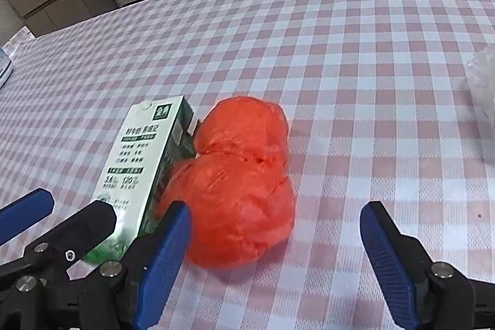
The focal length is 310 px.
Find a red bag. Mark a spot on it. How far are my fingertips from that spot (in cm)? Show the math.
Where the fingertips would meet: pixel (276, 210), depth ≈ 12.9 cm
Red bag: pixel (244, 126), depth ≈ 17.4 cm
Forward = object depth - fingertip depth = 17.4 - 12.9 = 4.5 cm
Right of the fingertips ≈ -1.7 cm
Down from the fingertips ≈ -3.5 cm
Straight-line distance = sqrt(forward^2 + right^2 + down^2) = sqrt(4.5^2 + (-1.7)^2 + (-3.5)^2) = 5.9 cm
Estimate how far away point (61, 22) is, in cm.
185.6
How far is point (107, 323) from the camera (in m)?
0.053
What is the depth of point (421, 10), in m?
0.268
